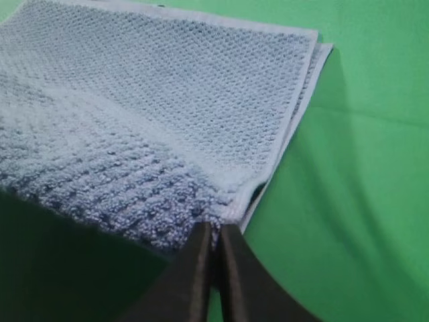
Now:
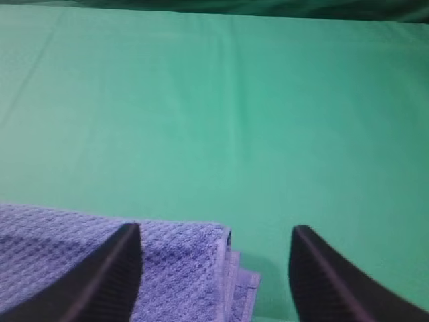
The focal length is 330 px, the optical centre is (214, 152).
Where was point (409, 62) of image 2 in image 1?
out of view
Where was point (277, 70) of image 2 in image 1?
out of view
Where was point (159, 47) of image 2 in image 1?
out of view
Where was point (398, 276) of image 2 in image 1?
out of view
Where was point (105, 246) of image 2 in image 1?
on the gripper
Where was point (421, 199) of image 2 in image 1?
out of view
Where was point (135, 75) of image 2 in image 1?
out of view
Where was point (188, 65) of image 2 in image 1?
out of view
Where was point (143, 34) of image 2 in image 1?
out of view
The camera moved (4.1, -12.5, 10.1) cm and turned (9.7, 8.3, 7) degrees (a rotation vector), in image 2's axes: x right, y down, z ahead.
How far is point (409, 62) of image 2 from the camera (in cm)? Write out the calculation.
Match in image 1: out of view, so can't triangulate
Depth by eye ≈ 37.3 cm
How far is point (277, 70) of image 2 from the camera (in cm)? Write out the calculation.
Match in image 1: out of view, so can't triangulate
Depth by eye ≈ 38.1 cm
